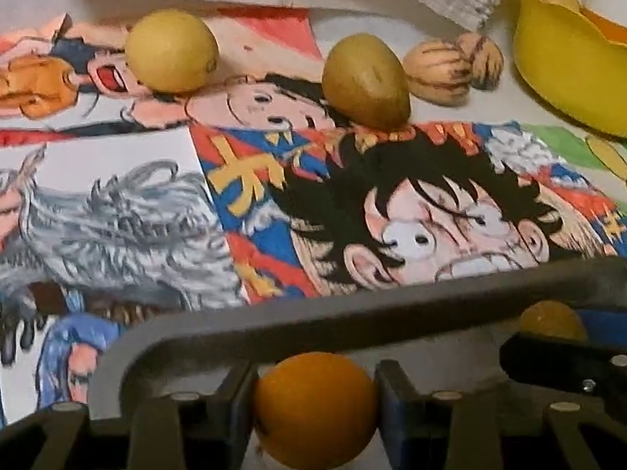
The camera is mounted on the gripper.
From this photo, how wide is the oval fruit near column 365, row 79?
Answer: About 65 mm across.
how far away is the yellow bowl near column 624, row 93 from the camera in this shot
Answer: 393 mm or so.
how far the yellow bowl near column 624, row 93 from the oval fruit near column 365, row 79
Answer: Close to 240 mm.
